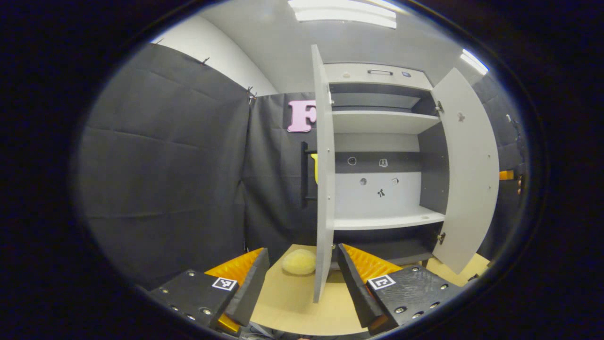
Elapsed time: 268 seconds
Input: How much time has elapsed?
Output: 268 seconds
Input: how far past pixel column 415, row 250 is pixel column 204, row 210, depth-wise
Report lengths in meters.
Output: 0.250
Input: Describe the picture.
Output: A fisheye view shows a two-jawed gripper facing an open, mostly empty cabinet, with a yellow rounded object on a light brown surface and black sheeting behind.
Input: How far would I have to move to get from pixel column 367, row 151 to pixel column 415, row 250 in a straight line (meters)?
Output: 0.634
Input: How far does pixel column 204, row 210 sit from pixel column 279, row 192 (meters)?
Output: 0.538
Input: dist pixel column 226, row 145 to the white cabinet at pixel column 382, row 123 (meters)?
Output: 0.968
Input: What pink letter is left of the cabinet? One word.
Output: F
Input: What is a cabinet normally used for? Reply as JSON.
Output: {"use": "storing things"}
